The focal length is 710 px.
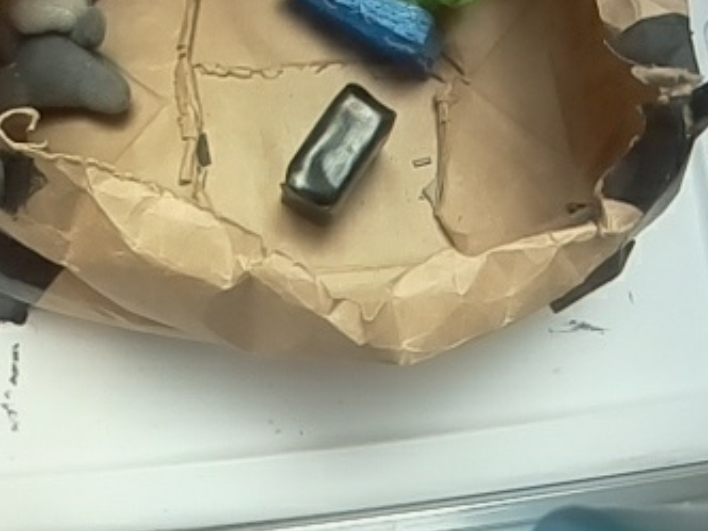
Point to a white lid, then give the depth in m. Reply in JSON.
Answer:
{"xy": [288, 425], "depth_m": 0.284}

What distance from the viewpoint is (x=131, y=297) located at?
0.192m

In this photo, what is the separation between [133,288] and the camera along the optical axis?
0.187 meters

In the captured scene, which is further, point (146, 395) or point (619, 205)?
point (146, 395)

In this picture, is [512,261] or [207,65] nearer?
[512,261]

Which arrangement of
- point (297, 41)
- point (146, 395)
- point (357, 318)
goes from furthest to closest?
point (297, 41) > point (146, 395) > point (357, 318)

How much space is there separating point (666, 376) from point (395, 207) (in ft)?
0.437

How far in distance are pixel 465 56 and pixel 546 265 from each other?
15.7 centimetres

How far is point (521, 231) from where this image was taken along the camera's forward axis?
31.1 centimetres

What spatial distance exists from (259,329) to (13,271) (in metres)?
0.091

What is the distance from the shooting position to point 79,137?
29.0cm

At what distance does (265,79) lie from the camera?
0.310m

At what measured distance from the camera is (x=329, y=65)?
0.317m

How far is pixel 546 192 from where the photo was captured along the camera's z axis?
316 millimetres

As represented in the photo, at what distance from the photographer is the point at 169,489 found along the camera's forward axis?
273 millimetres

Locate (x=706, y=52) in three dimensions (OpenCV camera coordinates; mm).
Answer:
(157, -95, 338)

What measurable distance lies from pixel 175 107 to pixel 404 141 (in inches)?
3.90

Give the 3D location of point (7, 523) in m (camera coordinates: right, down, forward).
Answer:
(-0.139, 0.105, 0.261)
